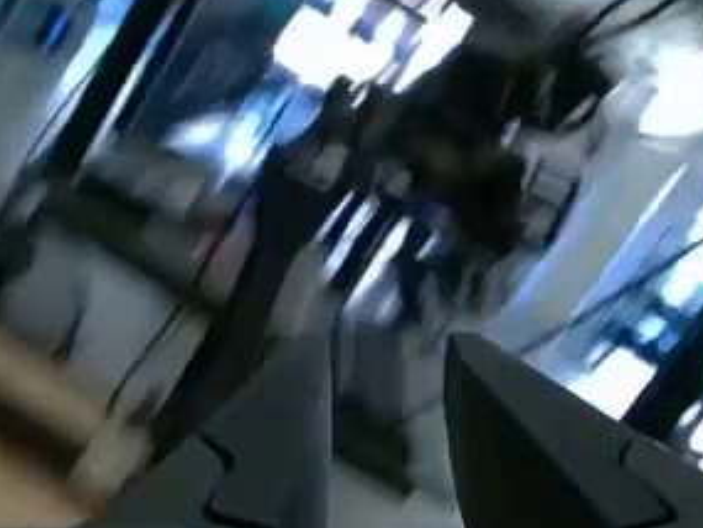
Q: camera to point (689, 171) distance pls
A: In this image, the depth of point (689, 171) is roughly 163.4 inches.
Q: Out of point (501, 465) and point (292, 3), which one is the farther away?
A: Depth comparison of point (501, 465) and point (292, 3): the farther is point (292, 3).
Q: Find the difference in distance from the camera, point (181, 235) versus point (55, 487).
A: Measured from the camera, point (181, 235) sits behind point (55, 487) by 16.2 inches.
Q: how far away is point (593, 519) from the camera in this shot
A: Measured from the camera, point (593, 519) is 2.5 inches away.
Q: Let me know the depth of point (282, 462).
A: Measured from the camera, point (282, 462) is 2.8 inches away.
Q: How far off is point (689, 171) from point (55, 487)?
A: distance from point (55, 487) to point (689, 171) is roughly 156.6 inches
